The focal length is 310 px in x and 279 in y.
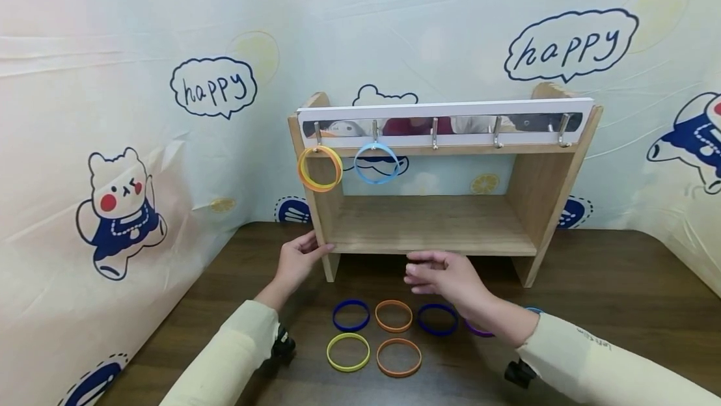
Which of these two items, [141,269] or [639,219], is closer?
[141,269]

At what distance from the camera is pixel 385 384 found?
1.448ft

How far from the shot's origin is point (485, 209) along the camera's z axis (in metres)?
0.65

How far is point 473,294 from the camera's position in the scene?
1.219 ft

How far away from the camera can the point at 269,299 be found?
47.2 centimetres

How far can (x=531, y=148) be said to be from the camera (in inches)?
16.13

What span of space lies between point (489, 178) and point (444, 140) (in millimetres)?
311

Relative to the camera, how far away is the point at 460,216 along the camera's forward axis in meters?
0.63

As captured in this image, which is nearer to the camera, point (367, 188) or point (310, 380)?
point (310, 380)

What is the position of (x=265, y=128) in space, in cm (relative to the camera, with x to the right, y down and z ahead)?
(-19.1, -16.8, 62.9)

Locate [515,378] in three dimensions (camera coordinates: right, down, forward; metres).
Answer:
(0.196, 0.245, 0.375)

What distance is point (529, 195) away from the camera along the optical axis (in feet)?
1.82

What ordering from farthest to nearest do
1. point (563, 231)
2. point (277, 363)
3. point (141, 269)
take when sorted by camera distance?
1. point (563, 231)
2. point (141, 269)
3. point (277, 363)

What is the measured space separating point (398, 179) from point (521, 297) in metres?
0.36

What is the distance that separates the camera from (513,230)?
0.58 meters

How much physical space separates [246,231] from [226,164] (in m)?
0.24

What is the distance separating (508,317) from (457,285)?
68mm

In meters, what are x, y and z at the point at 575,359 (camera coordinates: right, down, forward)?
(0.225, 0.183, 0.311)

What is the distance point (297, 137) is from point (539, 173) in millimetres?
405

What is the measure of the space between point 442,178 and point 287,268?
401mm

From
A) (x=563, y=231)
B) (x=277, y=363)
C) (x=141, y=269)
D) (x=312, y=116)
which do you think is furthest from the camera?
(x=563, y=231)

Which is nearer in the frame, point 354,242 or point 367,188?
point 354,242

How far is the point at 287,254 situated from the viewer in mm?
538
